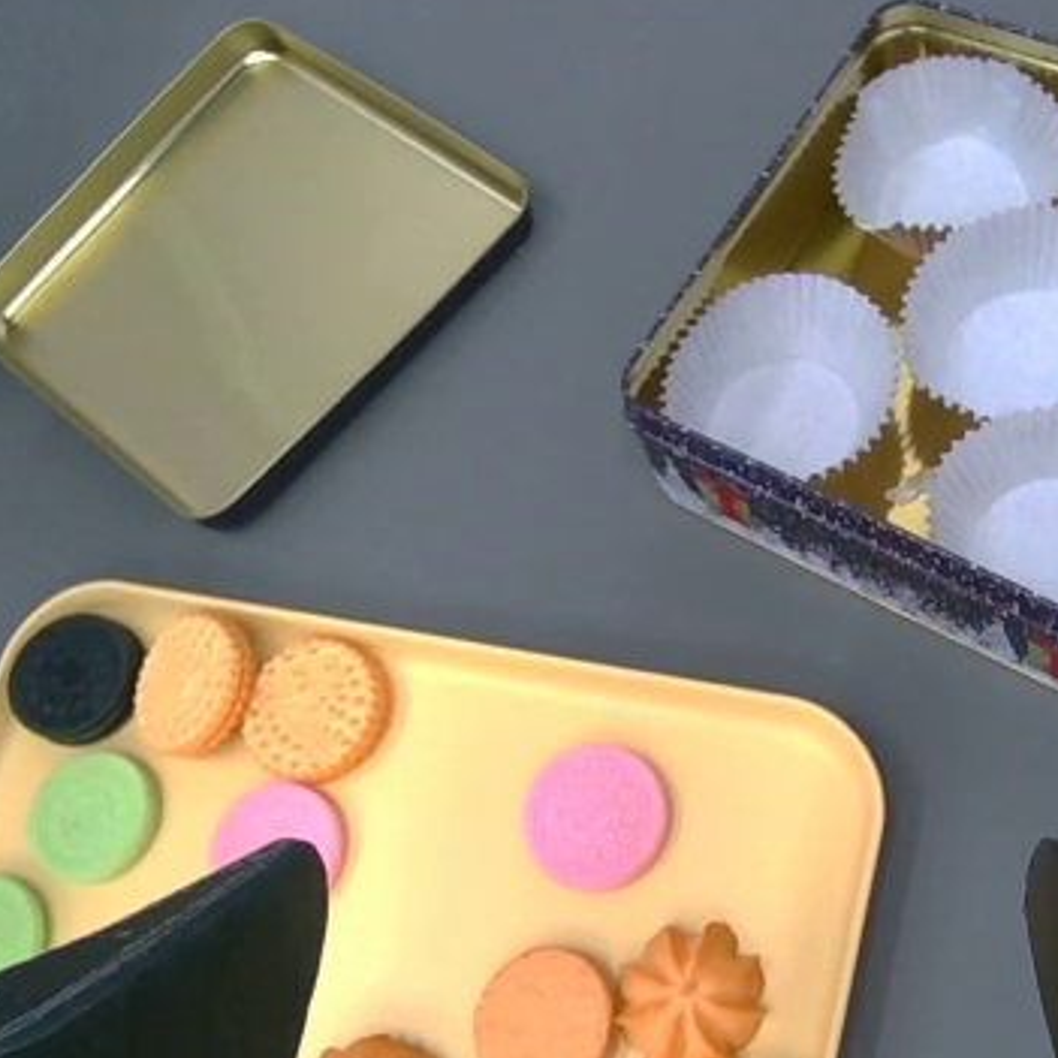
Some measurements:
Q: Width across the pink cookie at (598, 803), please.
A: 4.4 centimeters
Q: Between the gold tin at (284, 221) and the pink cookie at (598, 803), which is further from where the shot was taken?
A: The gold tin
